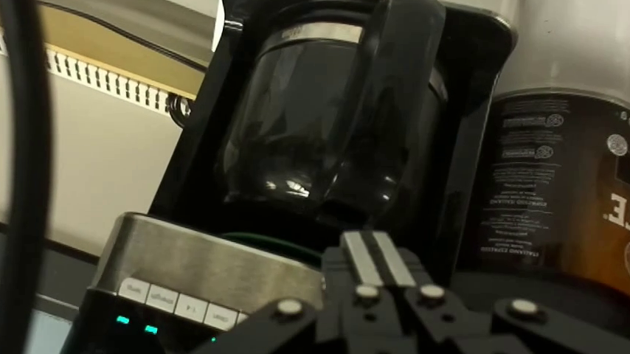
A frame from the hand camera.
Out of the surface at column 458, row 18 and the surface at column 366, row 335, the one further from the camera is the surface at column 458, row 18.
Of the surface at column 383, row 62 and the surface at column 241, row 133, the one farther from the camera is the surface at column 241, row 133.
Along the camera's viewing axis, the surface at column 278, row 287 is 28 centimeters out.
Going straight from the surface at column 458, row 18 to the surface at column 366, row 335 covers 27 centimeters.
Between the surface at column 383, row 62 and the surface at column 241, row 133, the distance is 11 centimeters.
